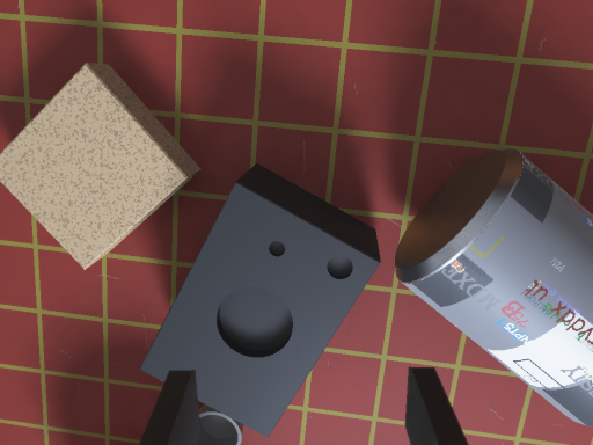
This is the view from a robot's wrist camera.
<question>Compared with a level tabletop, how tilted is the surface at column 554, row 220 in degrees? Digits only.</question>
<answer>41</answer>
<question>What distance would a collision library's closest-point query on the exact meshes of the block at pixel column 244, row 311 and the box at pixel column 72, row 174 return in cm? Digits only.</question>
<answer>2.4</answer>
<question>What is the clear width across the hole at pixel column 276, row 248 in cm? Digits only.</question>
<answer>0.7</answer>
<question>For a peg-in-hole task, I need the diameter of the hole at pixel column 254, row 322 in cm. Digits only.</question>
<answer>3.5</answer>
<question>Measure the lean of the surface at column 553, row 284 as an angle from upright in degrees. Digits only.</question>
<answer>81</answer>
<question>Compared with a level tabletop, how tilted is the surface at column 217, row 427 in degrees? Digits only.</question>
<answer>0</answer>
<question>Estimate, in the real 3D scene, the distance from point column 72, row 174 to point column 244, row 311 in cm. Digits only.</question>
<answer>10.8</answer>
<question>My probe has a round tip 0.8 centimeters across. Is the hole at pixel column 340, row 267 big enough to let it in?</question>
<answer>Yes</answer>
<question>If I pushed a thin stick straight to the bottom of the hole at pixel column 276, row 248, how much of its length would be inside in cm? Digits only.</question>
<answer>0.3</answer>
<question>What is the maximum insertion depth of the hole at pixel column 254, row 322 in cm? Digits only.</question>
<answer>0.6</answer>
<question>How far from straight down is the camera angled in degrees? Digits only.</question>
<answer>17</answer>
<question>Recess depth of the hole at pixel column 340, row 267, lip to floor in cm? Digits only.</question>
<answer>0.3</answer>
